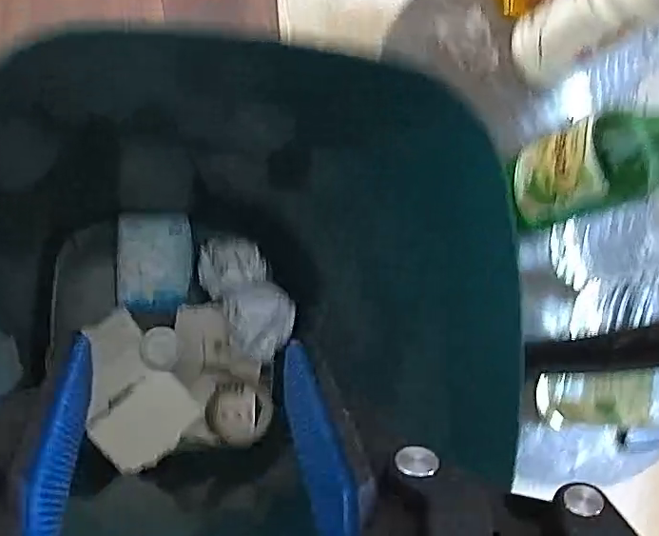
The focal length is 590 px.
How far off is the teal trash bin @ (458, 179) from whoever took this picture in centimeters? Approximately 26.0 centimetres.
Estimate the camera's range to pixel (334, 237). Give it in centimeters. Approximately 38.6 centimetres.
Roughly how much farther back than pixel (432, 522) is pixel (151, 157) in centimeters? Approximately 25.0 centimetres.
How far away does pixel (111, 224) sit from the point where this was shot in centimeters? Approximately 43.2 centimetres.
